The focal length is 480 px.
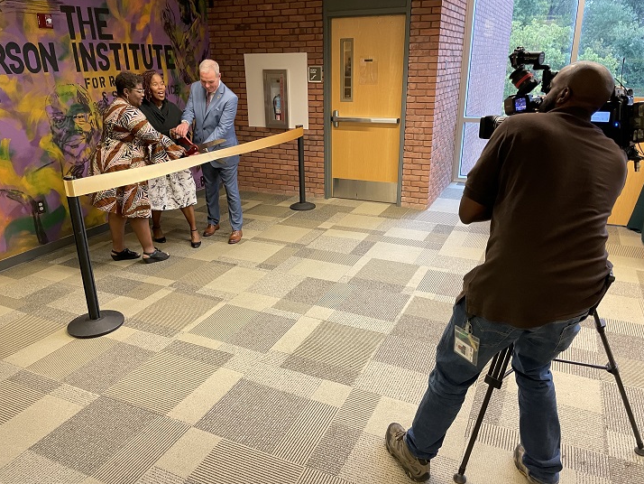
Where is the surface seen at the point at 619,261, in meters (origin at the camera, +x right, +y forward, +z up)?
(2.44, 3.98, -0.16)

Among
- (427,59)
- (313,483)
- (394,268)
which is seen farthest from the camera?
(427,59)

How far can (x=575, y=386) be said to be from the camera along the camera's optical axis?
248cm

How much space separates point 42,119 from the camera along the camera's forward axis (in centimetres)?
408

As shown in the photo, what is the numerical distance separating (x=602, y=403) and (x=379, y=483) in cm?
123

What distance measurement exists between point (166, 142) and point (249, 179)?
2.48 metres

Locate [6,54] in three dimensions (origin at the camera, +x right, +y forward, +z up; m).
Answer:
(-2.44, 3.74, 1.45)

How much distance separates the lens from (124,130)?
3.61 metres

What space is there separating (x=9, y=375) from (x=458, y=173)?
5.42 meters

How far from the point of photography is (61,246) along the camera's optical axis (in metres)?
4.41

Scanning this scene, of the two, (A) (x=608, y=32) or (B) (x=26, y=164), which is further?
(A) (x=608, y=32)

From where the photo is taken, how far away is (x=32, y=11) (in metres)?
3.89

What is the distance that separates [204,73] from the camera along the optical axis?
13.3ft

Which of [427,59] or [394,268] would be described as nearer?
[394,268]

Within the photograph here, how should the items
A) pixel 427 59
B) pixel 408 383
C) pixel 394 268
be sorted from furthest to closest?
pixel 427 59 → pixel 394 268 → pixel 408 383

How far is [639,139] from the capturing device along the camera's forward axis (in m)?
1.93

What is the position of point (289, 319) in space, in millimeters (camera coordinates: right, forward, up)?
(-214, 3144, -501)

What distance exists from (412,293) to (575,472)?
166cm

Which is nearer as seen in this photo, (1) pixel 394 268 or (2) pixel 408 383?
(2) pixel 408 383

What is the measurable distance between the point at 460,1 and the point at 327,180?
245cm

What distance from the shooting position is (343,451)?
2.07 m

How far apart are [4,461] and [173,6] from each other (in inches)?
189

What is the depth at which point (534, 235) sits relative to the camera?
136 cm
